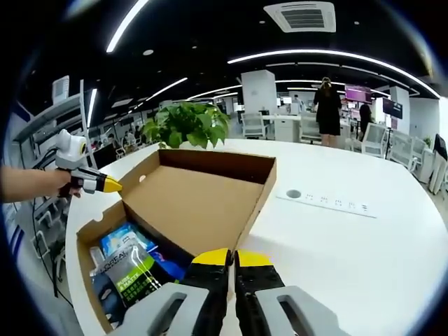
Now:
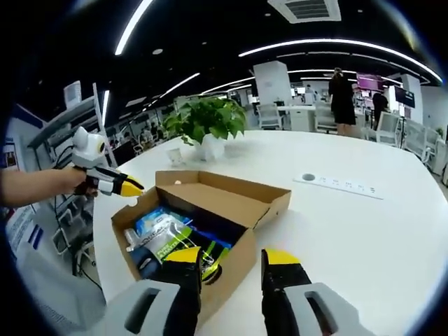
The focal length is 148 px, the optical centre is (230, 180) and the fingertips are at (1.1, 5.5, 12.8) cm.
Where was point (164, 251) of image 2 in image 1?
[124, 283]
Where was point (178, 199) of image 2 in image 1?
[142, 220]
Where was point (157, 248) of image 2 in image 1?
[117, 279]
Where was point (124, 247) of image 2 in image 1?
[88, 270]
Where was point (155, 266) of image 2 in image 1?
[115, 299]
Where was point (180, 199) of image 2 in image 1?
[144, 220]
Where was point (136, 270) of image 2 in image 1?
[97, 301]
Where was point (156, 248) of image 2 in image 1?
[116, 278]
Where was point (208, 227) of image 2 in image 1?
[173, 257]
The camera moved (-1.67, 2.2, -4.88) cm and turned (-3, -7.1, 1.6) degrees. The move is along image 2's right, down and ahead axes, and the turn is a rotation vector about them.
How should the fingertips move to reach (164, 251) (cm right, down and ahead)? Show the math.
Match in image 1: (124, 283)
Lens distortion: too large to triangulate
Depth by eye ≈ 19.1 cm
Right of the camera ≈ -10.2 cm
Down from the camera ≈ 10.9 cm
Offset = (right, down, depth) - fingertips = (-10.2, 10.9, 19.1) - (1.1, 5.5, 12.8) = (-11.3, 5.4, 6.3) cm
Between the fingers? no
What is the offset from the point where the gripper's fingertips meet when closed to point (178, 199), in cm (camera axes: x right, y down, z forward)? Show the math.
Match in image 1: (142, 220)
Lens distortion: too large to triangulate
Depth by eye ≈ 28.4 cm
Right of the camera ≈ -10.5 cm
Down from the camera ≈ 4.0 cm
Offset = (right, down, depth) - fingertips = (-10.5, 4.0, 28.4) - (1.1, 5.5, 12.8) = (-11.6, -1.5, 15.6) cm
Between the fingers? no
